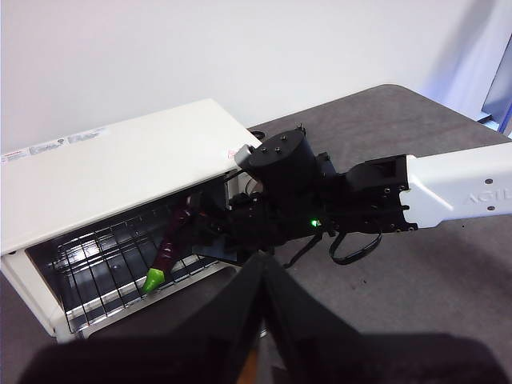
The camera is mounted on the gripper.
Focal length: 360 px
Prompt: How much do the fingers need to go left or right to get in line with the eggplant located at 172,241? Report lengths in metres. Positive means right.
Response: -0.13

Prompt: What's the approach distance from the fingertips to the oven located at 121,168? Report lengths in metres.
Response: 0.37

Prompt: Tell me which way, left or right, the TCP should go for the oven located at 121,168.
Response: left

Prompt: Compute the distance along the gripper's forward axis from the finger tips to the eggplant located at 172,241. Report lengths in metres.
Response: 0.36

